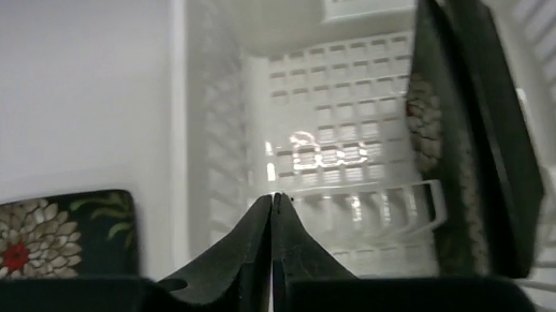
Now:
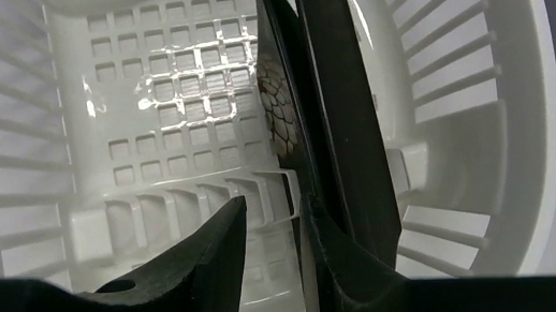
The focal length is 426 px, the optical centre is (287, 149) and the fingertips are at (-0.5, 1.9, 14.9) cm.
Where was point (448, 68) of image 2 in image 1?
out of view
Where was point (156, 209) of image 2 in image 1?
[313, 206]
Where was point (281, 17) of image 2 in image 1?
[443, 25]
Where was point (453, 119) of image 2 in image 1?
out of view
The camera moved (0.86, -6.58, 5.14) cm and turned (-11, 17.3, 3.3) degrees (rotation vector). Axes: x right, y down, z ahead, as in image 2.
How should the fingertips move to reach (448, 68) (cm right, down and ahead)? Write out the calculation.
Same point in image 1: out of view, so can't triangulate
Depth ≈ 30.8 cm
Right of the camera ≈ 11.7 cm
Down from the camera ≈ -6.0 cm
Offset = (right, down, depth) − fingertips = (11.7, -6.0, 30.8) − (-0.5, 1.9, 14.9) = (12.2, -7.9, 15.9) cm
Is that point where the fingertips would close? no
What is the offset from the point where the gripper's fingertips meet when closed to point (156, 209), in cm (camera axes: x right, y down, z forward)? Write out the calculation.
Same point in image 1: (313, 206)
Lens distortion: small
With the camera's turn undone = (313, 206) rotated by (11, -17.3, -3.3) degrees = (183, 126)
Shift in y = 126 − 209 = -83 px
Pixels from centre = 126 − 149 = -23 px
Depth = (focal length × move down − pixels from centre × move ahead) ÷ shift = (426 × (-6.58) − (-23) × 5.14) ÷ (-83) = (-2803.08 − (-118.22)) ÷ (-83) = -2684.86 ÷ (-83) = 32.3 cm
Right of the camera = (x − centre x) × depth ÷ focal length = (156 − 287) × 32.3 ÷ 426 = -9.9 cm
Down from the camera = (y − centre y) × depth ÷ focal length = (209 − 149) × 32.3 ÷ 426 = 4.5 cm
Offset = (right, down, depth) − fingertips = (-9.9, 4.5, 32.3) − (-0.5, 1.9, 14.9) = (-9.4, 2.6, 17.4) cm
Is that point where the fingertips would close? no
